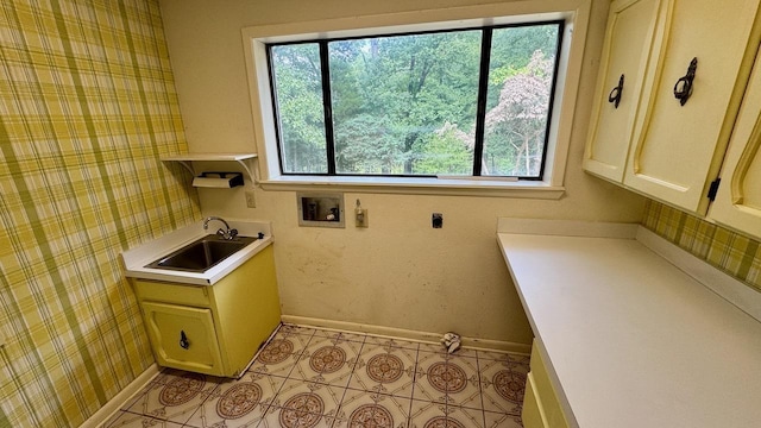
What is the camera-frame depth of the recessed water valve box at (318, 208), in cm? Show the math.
Opposite edges: (297, 210), (344, 210)
Real size across the view ≈ 30.2 cm
Size in pixels = 344 - 297 = 47 px
Focal length ≈ 300 px
Distance = focal length × real size / size in pixels = 300 × 30.2 / 47 = 192.8 cm
